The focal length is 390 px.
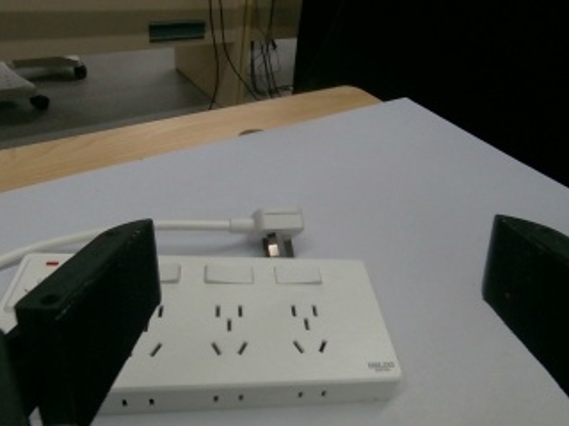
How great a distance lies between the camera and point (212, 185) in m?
0.343

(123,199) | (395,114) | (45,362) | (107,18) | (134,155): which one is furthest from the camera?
(107,18)

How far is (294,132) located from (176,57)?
1867mm

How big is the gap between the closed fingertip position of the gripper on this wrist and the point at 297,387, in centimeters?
11.7

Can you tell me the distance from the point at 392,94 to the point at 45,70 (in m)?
1.638

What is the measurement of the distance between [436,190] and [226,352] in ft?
0.939

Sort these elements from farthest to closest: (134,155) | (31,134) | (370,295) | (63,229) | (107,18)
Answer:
(31,134)
(107,18)
(134,155)
(63,229)
(370,295)

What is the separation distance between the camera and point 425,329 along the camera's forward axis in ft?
0.856

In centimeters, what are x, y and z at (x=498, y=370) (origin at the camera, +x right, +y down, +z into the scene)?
(13.6, 10.0, 24.5)

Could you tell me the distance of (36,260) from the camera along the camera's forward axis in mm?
222

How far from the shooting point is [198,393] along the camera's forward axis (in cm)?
18.7

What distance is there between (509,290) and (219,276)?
17.3 centimetres

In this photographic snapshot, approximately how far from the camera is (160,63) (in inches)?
83.98

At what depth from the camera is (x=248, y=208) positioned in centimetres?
32.7

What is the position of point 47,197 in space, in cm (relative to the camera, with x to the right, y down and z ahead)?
(-18.6, -1.2, 29.8)

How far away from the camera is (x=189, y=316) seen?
0.692ft

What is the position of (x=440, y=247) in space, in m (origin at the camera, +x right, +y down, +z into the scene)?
(0.132, 0.029, 0.328)

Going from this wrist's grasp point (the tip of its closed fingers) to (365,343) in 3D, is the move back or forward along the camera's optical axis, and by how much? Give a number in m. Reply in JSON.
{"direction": "forward", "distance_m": 0.104}

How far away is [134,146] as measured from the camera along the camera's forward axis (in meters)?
0.407

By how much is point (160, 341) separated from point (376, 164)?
299 millimetres

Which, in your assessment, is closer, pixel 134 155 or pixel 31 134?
pixel 134 155

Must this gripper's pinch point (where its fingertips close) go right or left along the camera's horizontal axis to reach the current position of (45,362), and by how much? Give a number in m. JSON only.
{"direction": "left", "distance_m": 0.048}

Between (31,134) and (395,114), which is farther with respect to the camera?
(31,134)

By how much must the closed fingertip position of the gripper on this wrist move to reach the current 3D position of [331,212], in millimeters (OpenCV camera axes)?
(33, -7, 230)

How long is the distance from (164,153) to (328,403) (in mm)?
267

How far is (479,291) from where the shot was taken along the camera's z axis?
0.968 ft

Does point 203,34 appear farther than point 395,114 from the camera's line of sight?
Yes
